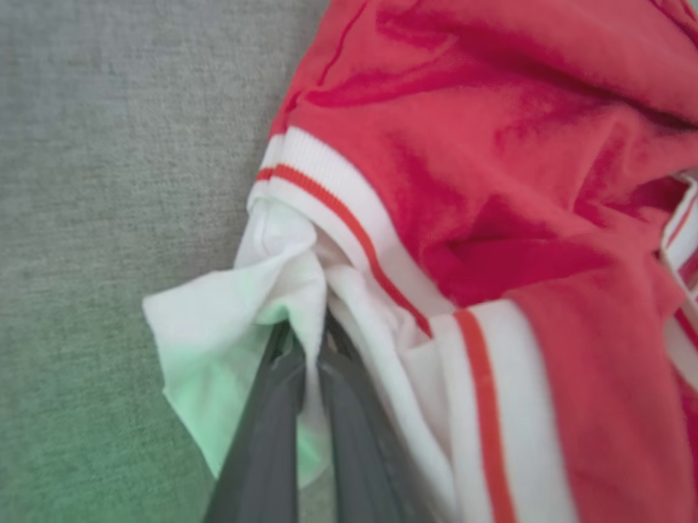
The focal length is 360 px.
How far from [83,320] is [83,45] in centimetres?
6.8

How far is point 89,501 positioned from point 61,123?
0.301 ft

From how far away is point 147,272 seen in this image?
84 millimetres

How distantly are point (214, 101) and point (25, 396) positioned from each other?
85mm

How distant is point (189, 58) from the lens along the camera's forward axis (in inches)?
3.43

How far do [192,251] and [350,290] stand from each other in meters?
0.04

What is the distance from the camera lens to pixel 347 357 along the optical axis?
0.08 meters

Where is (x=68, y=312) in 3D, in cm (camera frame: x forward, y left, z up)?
(7.7, 6.6, -1.2)

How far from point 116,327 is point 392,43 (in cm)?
11.0

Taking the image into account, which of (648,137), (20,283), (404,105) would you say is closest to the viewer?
(20,283)

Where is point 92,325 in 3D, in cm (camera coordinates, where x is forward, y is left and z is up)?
(7.9, 6.1, -1.5)

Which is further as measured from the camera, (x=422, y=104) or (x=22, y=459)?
(x=422, y=104)

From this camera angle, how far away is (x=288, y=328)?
0.08m

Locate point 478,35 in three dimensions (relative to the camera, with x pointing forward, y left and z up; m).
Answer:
(0.115, -0.041, 0.072)

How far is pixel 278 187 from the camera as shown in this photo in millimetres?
84

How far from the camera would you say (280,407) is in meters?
0.07

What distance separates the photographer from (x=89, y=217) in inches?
3.08

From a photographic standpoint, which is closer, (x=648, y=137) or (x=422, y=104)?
(x=422, y=104)

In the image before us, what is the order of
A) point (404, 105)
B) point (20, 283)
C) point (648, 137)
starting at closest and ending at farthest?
point (20, 283) < point (404, 105) < point (648, 137)

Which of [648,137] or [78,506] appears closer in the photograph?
[78,506]

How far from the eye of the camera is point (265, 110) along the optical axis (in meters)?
0.10

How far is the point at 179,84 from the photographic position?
0.09 meters

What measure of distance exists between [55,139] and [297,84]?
6.1 centimetres
